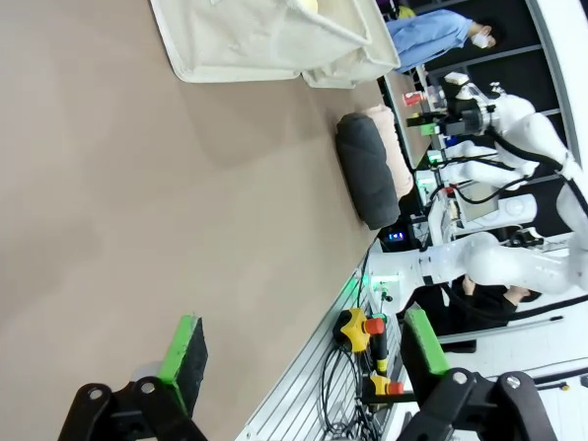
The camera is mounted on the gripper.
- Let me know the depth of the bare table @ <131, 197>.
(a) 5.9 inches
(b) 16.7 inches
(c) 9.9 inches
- c
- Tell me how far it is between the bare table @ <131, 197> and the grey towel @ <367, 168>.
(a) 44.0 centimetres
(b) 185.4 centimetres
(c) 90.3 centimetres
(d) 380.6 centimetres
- a
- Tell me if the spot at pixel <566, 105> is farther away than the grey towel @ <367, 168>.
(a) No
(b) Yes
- b
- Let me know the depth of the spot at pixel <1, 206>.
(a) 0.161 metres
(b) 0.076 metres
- a
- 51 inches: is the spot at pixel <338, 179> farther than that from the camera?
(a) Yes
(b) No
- b
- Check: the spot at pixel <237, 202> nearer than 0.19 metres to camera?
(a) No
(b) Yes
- a
